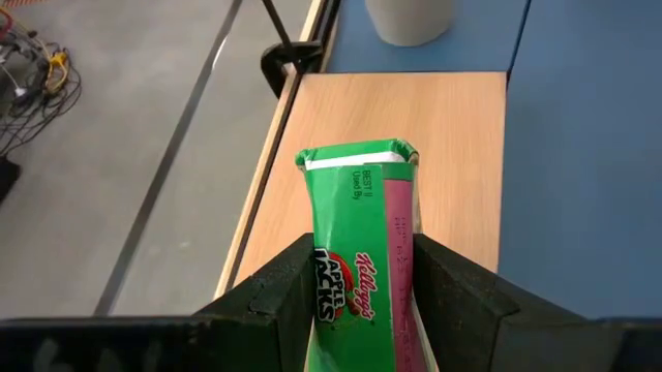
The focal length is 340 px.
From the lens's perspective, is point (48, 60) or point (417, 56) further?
point (48, 60)

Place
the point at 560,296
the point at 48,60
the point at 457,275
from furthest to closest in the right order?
the point at 48,60, the point at 560,296, the point at 457,275

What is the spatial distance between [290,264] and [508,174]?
0.270 metres

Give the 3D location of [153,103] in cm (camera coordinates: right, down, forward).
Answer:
(-94.9, -45.0, 175.4)

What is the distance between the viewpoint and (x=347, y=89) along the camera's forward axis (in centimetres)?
32.5

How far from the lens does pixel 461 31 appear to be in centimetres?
37.1

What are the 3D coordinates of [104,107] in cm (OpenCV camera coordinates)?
(-128.2, -45.5, 186.0)

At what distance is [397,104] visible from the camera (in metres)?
0.303

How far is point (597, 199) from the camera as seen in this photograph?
265 millimetres

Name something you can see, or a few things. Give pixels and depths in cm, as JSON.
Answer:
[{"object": "board", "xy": [446, 134], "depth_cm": 27.8}]

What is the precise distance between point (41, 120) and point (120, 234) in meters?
1.137

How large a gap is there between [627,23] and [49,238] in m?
2.071

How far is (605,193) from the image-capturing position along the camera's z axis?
0.265 m

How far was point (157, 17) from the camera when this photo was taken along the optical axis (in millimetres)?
2094

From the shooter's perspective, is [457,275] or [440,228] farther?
[440,228]

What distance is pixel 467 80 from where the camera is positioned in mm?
294

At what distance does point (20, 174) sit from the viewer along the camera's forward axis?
1.815m

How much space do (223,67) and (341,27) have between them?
1.476m
